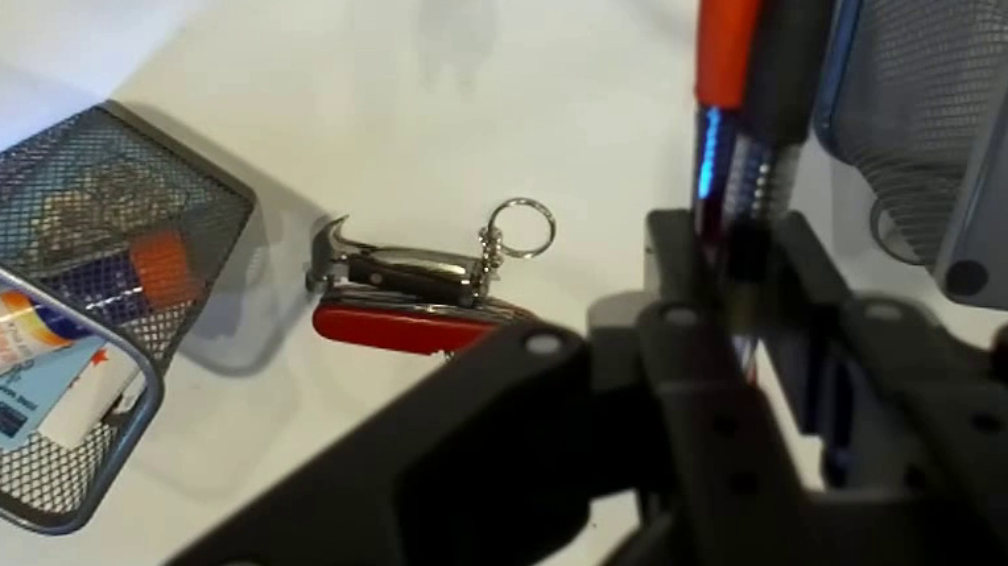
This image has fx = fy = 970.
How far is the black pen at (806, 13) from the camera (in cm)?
15.0
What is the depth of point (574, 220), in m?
0.370
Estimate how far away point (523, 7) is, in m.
0.332
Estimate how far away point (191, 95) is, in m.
0.364
